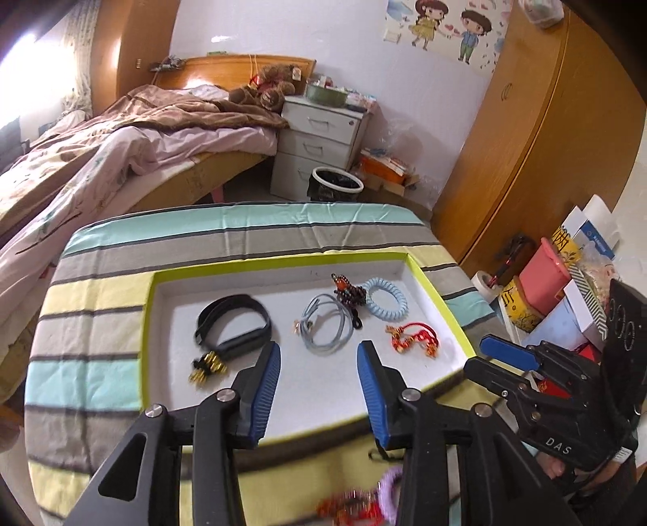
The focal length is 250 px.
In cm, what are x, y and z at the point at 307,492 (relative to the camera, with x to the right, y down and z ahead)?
(-1.0, 14.7, 12.8)

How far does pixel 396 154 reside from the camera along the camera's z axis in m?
1.387

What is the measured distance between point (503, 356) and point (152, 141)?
927 millimetres

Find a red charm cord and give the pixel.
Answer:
(413, 340)

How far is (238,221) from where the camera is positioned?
305mm

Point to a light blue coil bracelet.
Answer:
[386, 302]

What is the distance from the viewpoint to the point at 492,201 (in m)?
0.729

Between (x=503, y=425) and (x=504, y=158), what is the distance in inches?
41.08

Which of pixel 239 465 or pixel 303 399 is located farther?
pixel 303 399

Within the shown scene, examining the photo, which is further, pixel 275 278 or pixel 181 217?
pixel 181 217

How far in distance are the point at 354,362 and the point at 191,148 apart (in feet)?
2.811

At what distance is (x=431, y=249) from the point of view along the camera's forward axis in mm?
367

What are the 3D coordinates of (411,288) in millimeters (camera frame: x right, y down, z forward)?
(109, 6, 284)

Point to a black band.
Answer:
(235, 326)

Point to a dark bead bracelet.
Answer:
(349, 292)

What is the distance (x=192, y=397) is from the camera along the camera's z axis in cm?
15.4

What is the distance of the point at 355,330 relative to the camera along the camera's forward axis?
0.761 ft

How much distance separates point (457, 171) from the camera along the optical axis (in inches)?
48.12

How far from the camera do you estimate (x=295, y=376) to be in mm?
189

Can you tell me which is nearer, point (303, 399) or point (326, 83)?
point (303, 399)

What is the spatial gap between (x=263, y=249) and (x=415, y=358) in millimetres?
204
